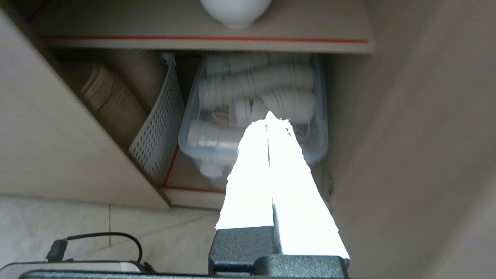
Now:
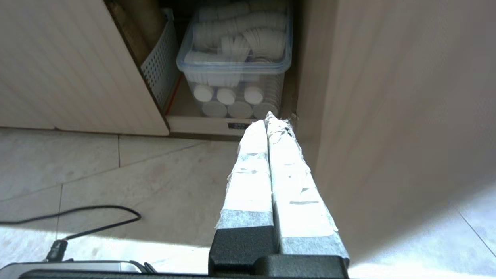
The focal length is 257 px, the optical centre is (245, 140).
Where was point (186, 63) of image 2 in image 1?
[190, 143]
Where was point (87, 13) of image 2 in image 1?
[51, 106]
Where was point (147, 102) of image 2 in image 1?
[141, 184]
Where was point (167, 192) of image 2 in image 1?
out of view
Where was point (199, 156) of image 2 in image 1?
[206, 233]
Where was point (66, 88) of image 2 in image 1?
[39, 167]
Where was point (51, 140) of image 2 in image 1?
[31, 205]
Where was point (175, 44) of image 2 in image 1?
[177, 95]
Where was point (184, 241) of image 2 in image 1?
out of view
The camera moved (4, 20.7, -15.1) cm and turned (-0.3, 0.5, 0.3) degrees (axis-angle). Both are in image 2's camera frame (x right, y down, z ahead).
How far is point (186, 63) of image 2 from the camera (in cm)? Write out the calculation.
In image 1: (190, 143)
Lens distortion: small
Without the rotation = (190, 143) rotated by (0.3, -0.5, -0.3) degrees = (188, 142)
Disparity in y = 142 - 63 = 79 px
Pixels from centre = 142 - 140 = 2 px
Depth = (focal length * move down - pixels from centre * move ahead) / disparity = (257 * 20.7 - 2 * (-15.1)) / 79 = (5319.9 - (-30.2)) / 79 = 5350.1 / 79 = 67.7 cm
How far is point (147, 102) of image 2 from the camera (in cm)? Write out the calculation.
In image 1: (141, 184)
Lens distortion: small
Without the rotation = (141, 184) rotated by (0.3, -0.5, -0.3) degrees = (139, 183)
Disparity in y = 183 - 102 = 81 px
Pixels from centre = 183 - 140 = 43 px
Depth = (focal length * move down - pixels from centre * move ahead) / disparity = (257 * 20.7 - 43 * (-15.1)) / 81 = (5319.9 - (-649.3)) / 81 = 5969.2 / 81 = 73.7 cm
